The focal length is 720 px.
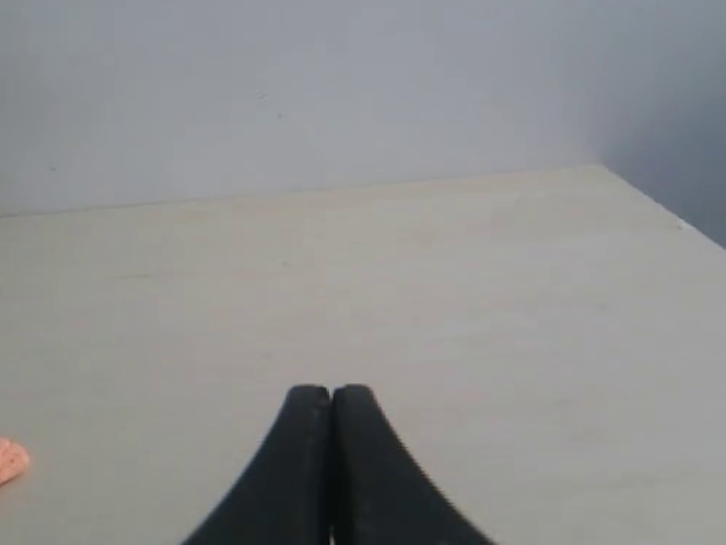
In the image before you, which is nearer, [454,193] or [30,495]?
[30,495]

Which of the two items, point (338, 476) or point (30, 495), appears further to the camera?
point (30, 495)

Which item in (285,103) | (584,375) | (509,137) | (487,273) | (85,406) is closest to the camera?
(85,406)

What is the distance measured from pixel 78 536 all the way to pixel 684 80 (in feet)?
2.172

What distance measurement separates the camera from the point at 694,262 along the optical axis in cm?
57.8

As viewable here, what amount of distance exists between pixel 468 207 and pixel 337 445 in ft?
1.889

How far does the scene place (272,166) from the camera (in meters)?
0.675

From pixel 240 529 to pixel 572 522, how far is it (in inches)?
12.30

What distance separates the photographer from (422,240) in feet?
1.982

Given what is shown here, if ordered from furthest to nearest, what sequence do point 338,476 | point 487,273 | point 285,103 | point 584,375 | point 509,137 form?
point 509,137 > point 285,103 > point 487,273 > point 584,375 > point 338,476

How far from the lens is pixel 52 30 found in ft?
1.894

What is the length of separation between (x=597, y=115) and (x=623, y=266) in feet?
0.702

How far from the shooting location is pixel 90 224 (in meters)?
0.628

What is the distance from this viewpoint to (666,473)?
15.08 inches

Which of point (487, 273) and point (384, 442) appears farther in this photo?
point (487, 273)

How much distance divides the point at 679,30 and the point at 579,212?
0.208 m

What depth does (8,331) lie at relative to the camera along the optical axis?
482 millimetres

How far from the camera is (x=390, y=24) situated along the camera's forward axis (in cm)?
63.2

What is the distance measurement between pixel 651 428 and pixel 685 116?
1.441 ft

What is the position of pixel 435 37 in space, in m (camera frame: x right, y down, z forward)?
(0.065, -0.211, 0.646)

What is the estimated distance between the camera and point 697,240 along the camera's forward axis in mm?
610

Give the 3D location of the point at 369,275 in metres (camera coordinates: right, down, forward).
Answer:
(0.005, 0.002, 0.553)

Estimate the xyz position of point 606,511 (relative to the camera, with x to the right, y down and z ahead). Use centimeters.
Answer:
(11.5, 11.3, 36.0)
